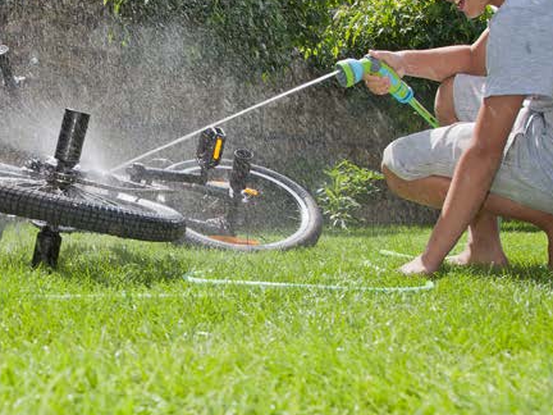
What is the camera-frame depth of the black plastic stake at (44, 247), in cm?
306.2
